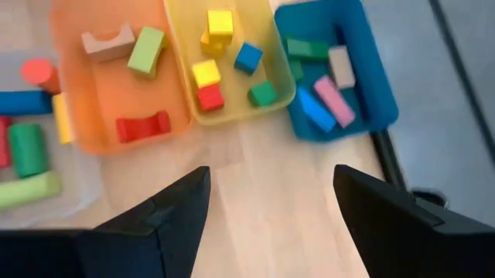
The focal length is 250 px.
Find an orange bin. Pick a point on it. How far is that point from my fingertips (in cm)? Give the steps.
Where the fingertips would meet: pixel (270, 182), depth ≈ 10.9 cm
Orange bin: pixel (116, 85), depth ≈ 33.9 cm
Forward = object depth - fingertip depth = 33.9 - 10.9 = 23.0 cm
Right of the fingertips ≈ -18.8 cm
Down from the fingertips ≈ -9.3 cm
Distance = sqrt(forward^2 + right^2 + down^2) = sqrt(23.0^2 + (-18.8)^2 + (-9.3)^2) = 31.1 cm
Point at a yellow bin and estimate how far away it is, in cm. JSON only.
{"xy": [224, 58], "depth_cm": 36.7}
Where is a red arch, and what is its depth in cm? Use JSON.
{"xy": [143, 126], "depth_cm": 32.8}
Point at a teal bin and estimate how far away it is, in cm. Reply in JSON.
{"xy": [370, 76], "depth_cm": 35.1}
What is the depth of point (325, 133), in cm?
36.5
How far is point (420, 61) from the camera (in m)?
1.402
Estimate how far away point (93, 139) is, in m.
0.300
